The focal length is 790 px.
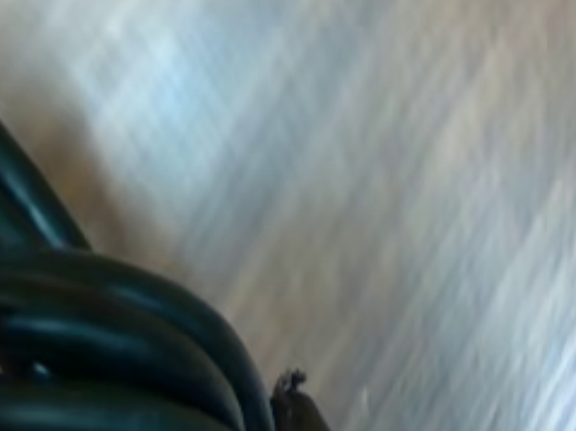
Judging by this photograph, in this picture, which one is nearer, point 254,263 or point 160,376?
point 160,376

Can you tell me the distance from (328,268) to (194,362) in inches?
3.12

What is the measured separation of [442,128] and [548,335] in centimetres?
4.4

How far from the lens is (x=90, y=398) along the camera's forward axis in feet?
0.215

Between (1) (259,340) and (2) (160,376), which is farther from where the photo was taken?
(1) (259,340)

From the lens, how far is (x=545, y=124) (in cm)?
15.2

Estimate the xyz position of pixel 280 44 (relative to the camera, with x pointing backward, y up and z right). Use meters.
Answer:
(-0.150, 0.033, -0.002)

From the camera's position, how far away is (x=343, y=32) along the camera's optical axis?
0.494 ft

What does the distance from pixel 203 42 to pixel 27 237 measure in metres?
0.085

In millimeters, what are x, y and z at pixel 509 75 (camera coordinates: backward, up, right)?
(-152, 27, 42)

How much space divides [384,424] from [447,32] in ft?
0.247

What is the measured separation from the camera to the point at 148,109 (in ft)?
0.488

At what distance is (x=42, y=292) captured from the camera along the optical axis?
0.067 m

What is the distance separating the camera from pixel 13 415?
0.063m

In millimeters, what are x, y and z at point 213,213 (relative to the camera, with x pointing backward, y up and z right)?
(-149, 1, -14)

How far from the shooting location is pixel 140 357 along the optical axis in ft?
0.228

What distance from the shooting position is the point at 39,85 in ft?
0.485

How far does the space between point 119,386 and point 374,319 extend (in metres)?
0.088

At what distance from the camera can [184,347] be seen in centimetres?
7.3

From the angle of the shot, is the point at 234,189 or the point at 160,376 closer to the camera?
the point at 160,376
